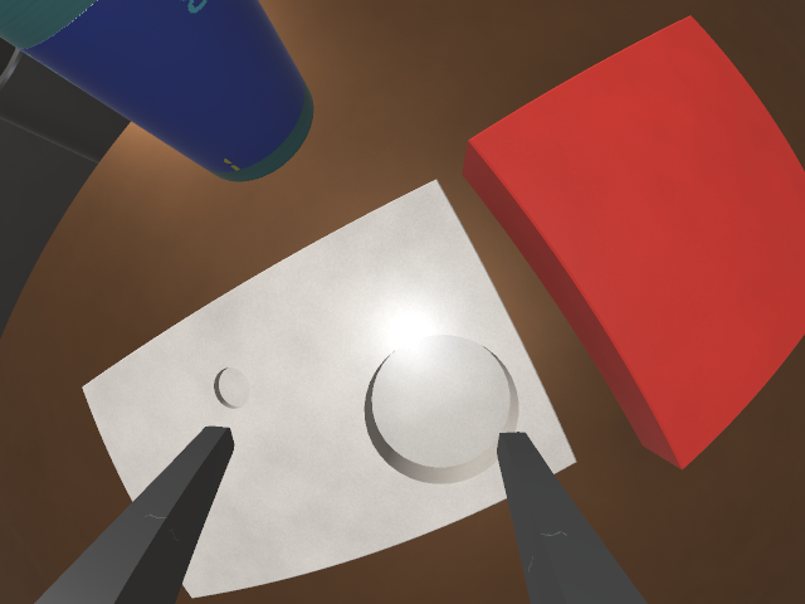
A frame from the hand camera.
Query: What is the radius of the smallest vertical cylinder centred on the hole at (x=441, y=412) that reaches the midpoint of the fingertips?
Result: 2 cm
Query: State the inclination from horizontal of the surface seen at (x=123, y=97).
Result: 90°
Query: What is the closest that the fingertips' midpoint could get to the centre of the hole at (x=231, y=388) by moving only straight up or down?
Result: 6 cm
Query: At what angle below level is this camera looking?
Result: 85°
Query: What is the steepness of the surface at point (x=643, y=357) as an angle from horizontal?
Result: 0°
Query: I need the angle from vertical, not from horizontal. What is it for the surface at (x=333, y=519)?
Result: 90°
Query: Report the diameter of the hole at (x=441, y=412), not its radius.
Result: 5 cm
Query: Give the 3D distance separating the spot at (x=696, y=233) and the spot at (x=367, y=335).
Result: 13 cm
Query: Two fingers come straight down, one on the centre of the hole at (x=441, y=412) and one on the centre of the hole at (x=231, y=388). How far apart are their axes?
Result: 8 cm
